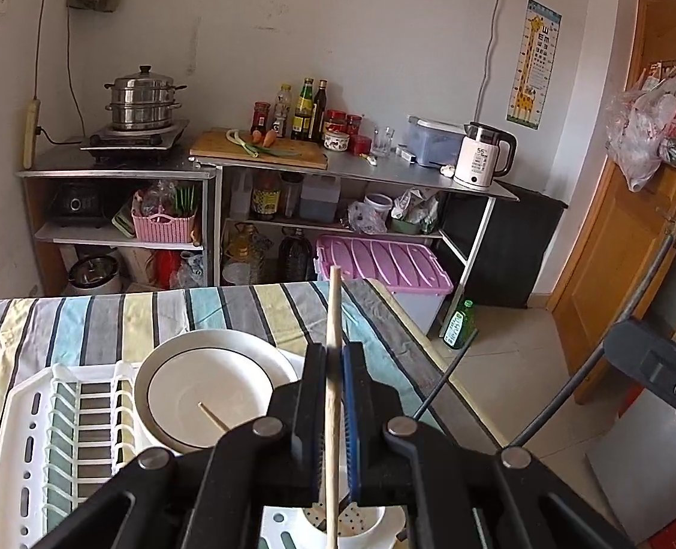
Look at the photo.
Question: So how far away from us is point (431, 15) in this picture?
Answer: About 129 cm.

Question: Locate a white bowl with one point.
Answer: (206, 398)

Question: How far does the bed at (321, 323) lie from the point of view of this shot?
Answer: I can't spot any bed.

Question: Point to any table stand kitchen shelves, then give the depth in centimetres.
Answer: (338, 170), 117 cm

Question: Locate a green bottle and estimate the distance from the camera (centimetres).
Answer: (458, 323), 156 cm

